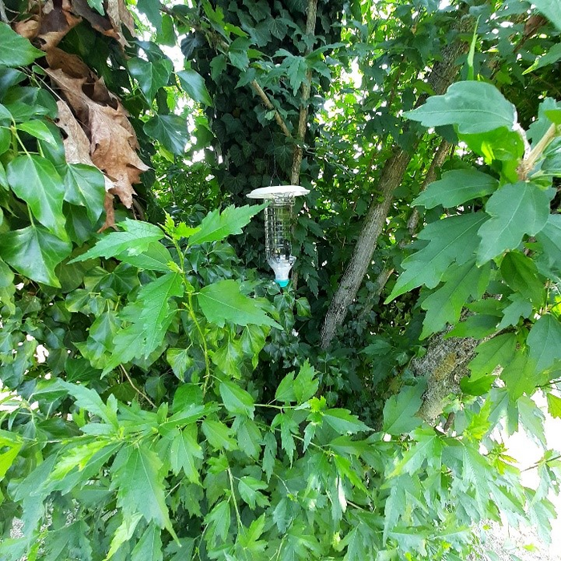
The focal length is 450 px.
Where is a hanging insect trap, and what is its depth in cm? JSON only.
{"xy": [279, 227], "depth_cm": 101.4}
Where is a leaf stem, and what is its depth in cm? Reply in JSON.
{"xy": [234, 498], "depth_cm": 61.4}
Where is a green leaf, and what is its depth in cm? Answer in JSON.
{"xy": [467, 109], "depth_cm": 39.0}
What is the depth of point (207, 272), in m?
0.69
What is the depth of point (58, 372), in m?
0.67
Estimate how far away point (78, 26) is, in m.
0.59
